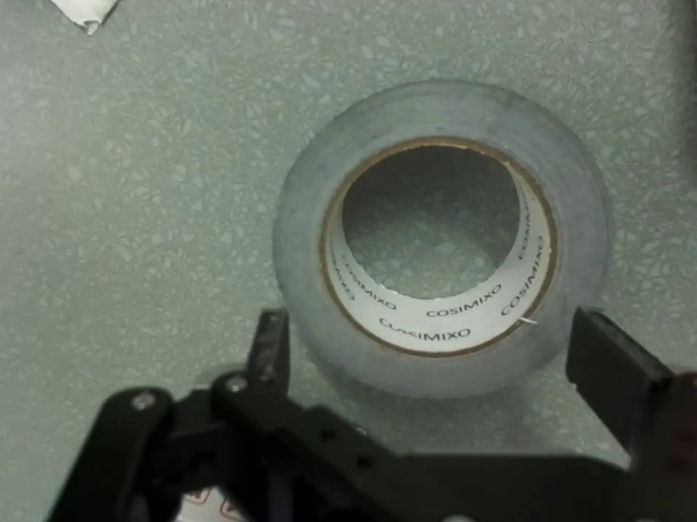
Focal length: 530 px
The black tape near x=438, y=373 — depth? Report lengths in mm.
201 mm.

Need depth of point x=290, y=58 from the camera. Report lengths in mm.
222 mm.

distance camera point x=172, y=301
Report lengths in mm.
266 mm.

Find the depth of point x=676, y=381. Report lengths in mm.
120 mm.

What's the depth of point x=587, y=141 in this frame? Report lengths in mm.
219 mm.

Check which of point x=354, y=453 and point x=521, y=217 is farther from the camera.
Point x=521, y=217.

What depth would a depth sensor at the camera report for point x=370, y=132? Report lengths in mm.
178 mm.

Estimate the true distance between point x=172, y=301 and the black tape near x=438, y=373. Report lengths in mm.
140 mm.

